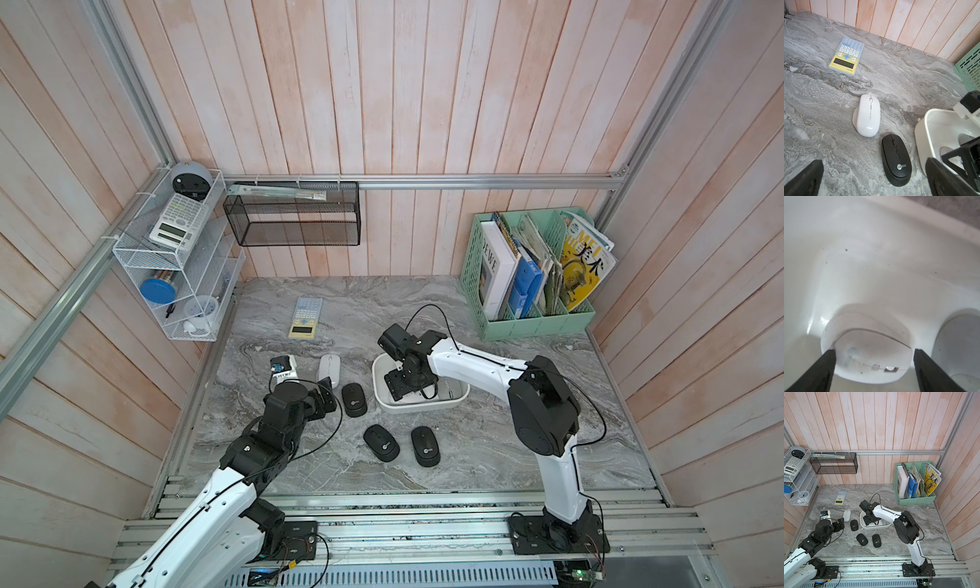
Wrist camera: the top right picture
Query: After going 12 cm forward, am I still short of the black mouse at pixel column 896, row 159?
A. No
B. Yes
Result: A
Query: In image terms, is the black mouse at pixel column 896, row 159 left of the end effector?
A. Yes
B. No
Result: B
